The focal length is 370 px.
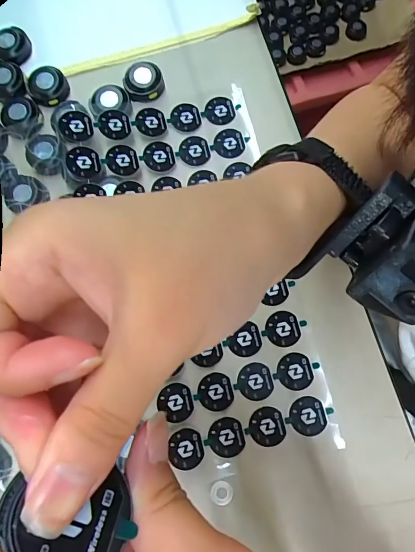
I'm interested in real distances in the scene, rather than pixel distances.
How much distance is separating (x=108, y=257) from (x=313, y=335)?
0.193 meters

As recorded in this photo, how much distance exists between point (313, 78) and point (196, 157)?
16.31 inches

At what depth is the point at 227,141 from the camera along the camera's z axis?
285mm

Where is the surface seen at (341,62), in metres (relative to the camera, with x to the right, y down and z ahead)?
(0.208, -0.333, 0.581)

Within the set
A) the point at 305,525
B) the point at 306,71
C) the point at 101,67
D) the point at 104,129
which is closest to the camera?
the point at 305,525

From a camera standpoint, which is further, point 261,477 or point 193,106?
point 193,106

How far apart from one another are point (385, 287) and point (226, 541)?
0.097 metres

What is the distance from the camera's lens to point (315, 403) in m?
0.245

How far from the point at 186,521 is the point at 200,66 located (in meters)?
0.313

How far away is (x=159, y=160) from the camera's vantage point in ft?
0.914

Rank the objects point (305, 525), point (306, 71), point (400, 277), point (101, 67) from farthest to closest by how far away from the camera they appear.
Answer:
point (306, 71), point (101, 67), point (305, 525), point (400, 277)

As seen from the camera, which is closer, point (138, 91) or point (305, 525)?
point (305, 525)

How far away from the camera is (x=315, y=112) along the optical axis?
604 mm

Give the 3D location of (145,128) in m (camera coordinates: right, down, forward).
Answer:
(-0.047, -0.112, 0.282)

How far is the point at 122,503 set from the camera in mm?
95

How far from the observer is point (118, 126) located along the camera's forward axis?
278mm

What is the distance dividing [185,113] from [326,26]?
430 millimetres

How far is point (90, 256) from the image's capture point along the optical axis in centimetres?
9.2

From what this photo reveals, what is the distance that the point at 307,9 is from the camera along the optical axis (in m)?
0.578

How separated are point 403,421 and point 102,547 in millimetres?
213

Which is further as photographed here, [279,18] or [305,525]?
[279,18]

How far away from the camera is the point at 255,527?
0.765 ft

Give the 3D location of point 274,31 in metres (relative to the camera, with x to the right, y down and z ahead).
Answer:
(0.104, -0.379, 0.577)
